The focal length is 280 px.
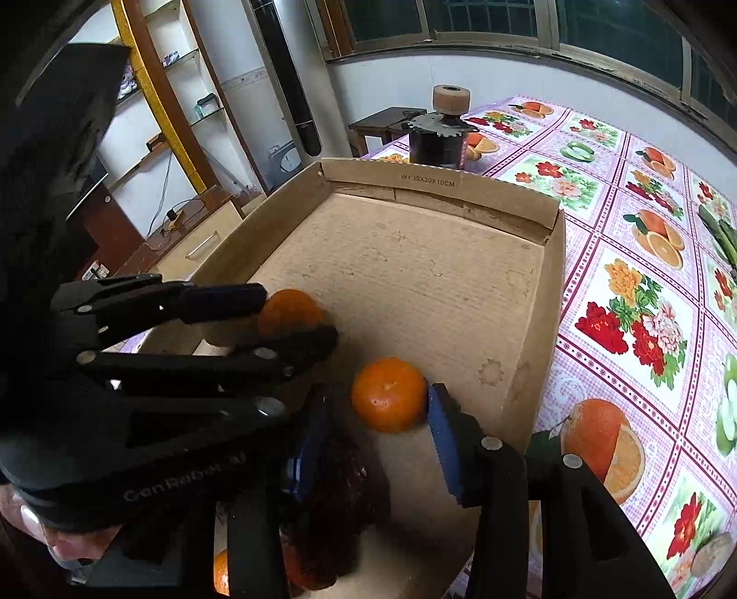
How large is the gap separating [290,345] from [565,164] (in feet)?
1.144

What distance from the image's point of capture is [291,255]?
0.209 m

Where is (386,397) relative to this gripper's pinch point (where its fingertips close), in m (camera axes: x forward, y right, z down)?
(-0.016, 0.003, -0.004)

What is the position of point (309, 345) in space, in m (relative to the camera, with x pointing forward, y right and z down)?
(0.115, -0.027, 0.012)

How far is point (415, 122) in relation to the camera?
218 millimetres

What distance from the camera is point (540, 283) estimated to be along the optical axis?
0.155m

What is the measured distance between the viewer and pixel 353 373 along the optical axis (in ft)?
0.481

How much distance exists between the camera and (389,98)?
4.378 ft

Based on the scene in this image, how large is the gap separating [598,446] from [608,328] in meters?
0.075

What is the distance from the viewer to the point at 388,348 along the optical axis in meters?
0.152

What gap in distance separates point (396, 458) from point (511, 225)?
0.556 ft

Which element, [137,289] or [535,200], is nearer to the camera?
[137,289]

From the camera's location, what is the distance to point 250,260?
202 mm

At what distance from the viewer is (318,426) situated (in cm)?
9.1

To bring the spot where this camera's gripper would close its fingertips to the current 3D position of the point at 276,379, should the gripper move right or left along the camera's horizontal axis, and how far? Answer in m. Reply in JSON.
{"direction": "left", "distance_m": 0.034}

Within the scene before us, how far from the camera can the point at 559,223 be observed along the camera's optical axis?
0.147m

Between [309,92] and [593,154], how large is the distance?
1.680m

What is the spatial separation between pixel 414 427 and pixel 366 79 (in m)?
1.926

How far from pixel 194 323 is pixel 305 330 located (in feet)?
0.208

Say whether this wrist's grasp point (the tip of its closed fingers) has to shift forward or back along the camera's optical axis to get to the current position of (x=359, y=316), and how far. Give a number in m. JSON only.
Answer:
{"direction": "forward", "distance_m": 0.037}

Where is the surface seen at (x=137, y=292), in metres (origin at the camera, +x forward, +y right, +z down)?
(0.097, -0.110, -0.012)

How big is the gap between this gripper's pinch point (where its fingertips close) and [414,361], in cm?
2.9

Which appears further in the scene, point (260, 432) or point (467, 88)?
point (467, 88)

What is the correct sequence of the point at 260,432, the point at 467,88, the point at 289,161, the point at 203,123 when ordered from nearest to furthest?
the point at 260,432 < the point at 467,88 < the point at 203,123 < the point at 289,161

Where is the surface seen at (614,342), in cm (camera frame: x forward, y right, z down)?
(12.8, 14.7, 1.6)

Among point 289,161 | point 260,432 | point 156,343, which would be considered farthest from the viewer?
point 289,161

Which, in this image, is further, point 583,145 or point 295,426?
point 583,145
